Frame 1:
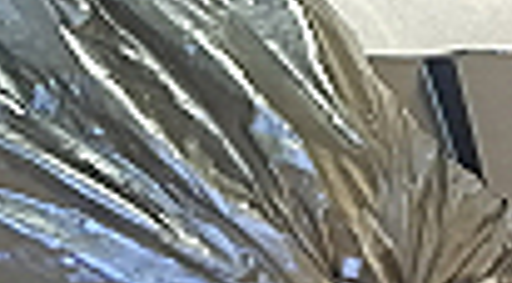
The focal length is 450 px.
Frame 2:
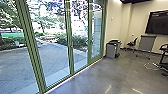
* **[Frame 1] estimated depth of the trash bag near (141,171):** 5.7 in
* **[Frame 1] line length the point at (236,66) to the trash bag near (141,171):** 1.8 in
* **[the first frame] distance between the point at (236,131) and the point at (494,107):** 19.4 in
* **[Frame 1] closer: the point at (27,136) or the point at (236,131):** The point at (236,131)
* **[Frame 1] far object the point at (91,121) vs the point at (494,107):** The point at (494,107)
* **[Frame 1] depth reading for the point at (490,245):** 5.5 in
